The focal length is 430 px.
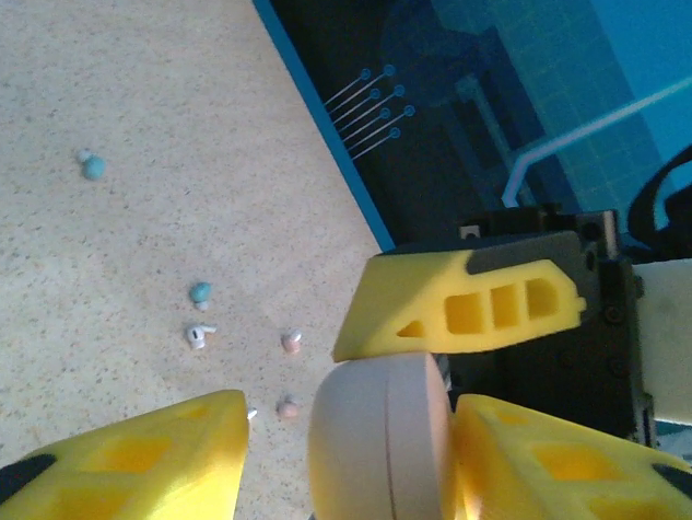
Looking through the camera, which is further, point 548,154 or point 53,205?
point 548,154

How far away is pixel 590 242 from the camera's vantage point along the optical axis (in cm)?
12.8

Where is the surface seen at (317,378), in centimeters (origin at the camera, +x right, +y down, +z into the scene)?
(-3.4, 14.0, 50.7)

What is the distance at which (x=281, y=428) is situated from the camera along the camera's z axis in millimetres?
443

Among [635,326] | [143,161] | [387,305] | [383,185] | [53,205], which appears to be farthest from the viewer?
[383,185]

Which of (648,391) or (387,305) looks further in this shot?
(648,391)

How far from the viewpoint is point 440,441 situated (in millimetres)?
80

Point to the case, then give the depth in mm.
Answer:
(378, 446), 78 mm

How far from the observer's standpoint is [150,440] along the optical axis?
0.071 m

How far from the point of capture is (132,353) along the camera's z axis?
355 millimetres

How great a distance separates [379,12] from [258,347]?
55.0cm

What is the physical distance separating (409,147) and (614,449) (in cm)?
68.7

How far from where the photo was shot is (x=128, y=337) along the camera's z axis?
14.05 inches

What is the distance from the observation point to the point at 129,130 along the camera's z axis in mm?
429

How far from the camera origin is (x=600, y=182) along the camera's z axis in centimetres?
59.9

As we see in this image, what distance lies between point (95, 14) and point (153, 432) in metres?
0.528

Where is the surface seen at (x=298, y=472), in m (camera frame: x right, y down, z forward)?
(-0.049, 0.220, 0.439)

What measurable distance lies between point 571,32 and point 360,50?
0.314 meters
